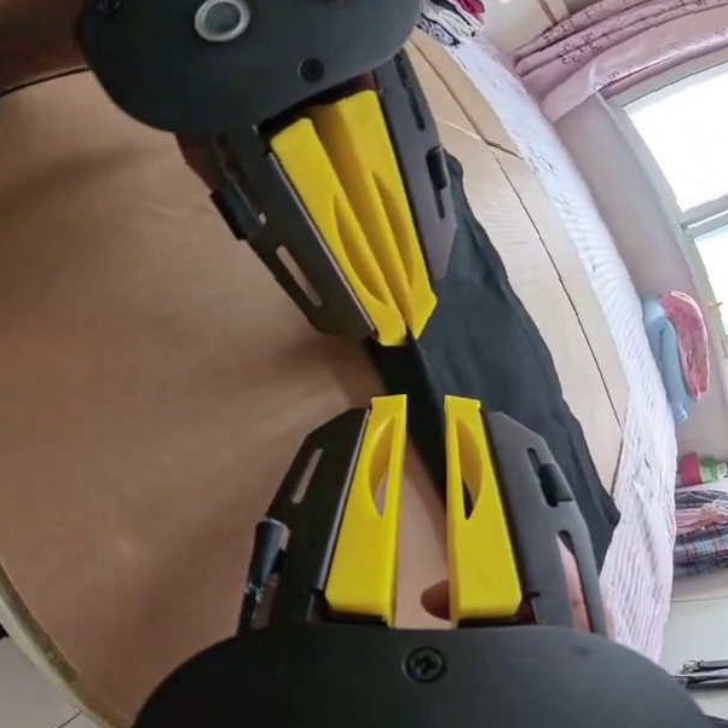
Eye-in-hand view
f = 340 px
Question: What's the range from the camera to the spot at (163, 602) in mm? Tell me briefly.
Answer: 130 mm, roughly.

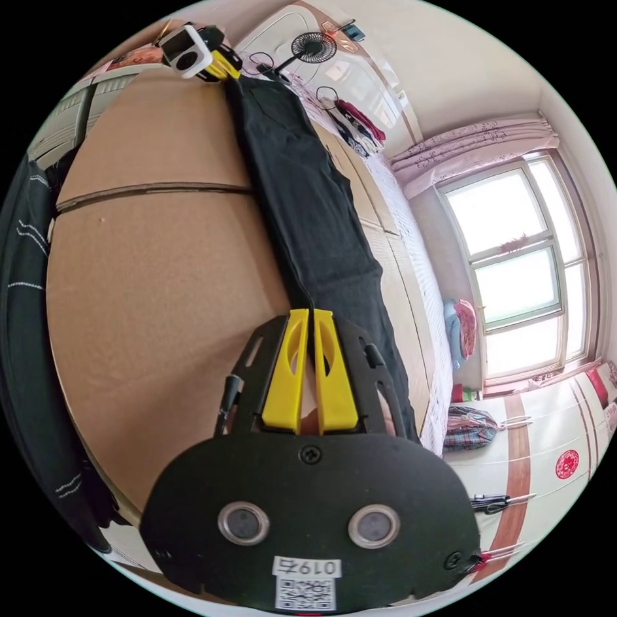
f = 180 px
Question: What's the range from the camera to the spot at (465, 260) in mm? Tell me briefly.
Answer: 2082 mm, roughly.

